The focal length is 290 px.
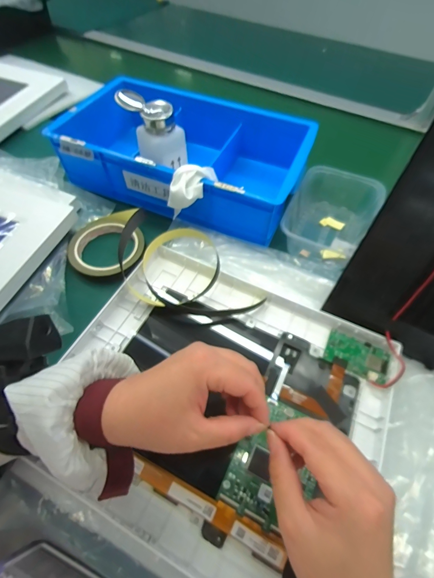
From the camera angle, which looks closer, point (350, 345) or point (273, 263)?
point (350, 345)

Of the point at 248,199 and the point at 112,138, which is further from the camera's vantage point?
the point at 112,138

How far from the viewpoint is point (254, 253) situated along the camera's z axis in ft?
1.24

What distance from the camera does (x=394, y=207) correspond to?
0.800 feet

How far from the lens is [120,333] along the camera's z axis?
322 mm

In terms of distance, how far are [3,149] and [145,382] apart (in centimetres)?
60.8

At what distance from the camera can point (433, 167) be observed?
22.0cm

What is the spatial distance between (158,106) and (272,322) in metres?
0.29

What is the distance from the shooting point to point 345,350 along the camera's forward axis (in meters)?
0.31

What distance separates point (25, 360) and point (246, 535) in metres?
0.21

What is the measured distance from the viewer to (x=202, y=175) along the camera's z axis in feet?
1.15

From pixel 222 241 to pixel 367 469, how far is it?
28.7 centimetres

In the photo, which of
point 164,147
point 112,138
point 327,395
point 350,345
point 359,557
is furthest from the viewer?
point 112,138

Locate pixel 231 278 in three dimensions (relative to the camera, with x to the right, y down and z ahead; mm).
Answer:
(17, -13, 350)

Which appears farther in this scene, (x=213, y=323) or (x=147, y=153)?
(x=147, y=153)

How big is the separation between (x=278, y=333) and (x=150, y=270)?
6.94 inches

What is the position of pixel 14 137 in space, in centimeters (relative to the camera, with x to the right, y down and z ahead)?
(-39.3, -29.3, 56.1)

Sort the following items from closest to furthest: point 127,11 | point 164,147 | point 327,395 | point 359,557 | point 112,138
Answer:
1. point 359,557
2. point 327,395
3. point 164,147
4. point 112,138
5. point 127,11

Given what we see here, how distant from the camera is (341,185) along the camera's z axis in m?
0.44

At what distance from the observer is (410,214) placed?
0.785 feet

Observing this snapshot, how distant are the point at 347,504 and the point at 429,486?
168mm

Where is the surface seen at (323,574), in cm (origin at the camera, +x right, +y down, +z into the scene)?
(5.3, 14.4, 14.5)

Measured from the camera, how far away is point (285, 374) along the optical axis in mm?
295
